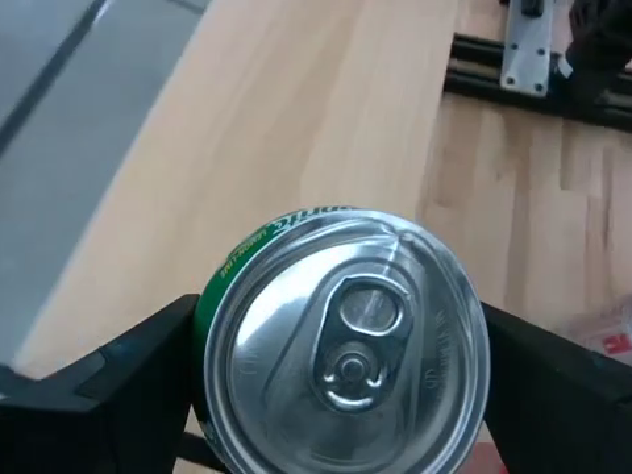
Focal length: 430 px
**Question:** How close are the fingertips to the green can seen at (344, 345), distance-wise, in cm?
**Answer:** Around 3.3 cm.

